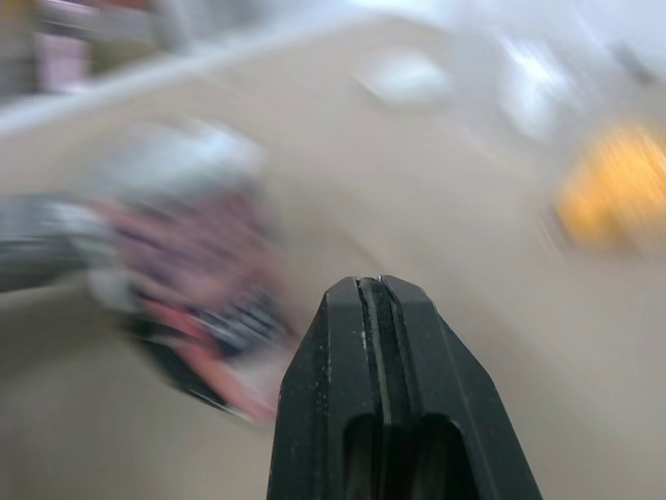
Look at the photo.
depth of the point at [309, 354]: 7 cm.
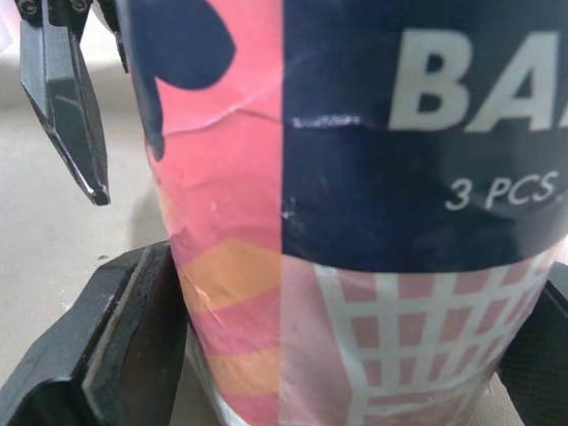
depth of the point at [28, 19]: 12 cm.
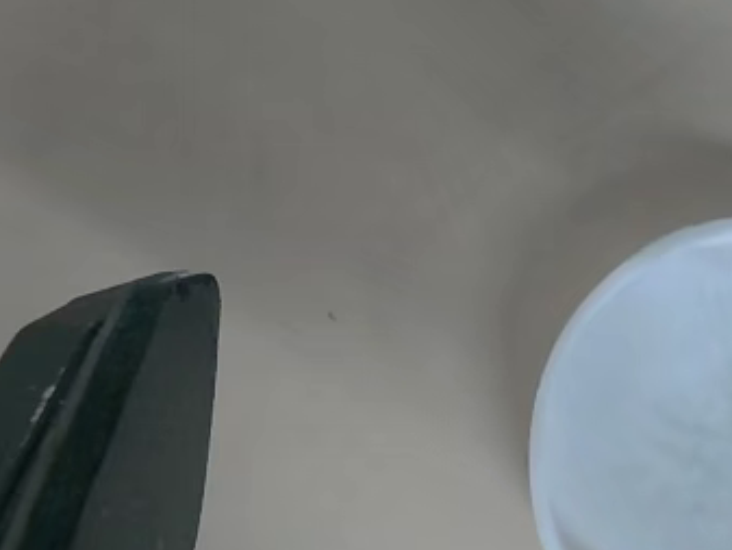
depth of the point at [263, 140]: 15 cm.
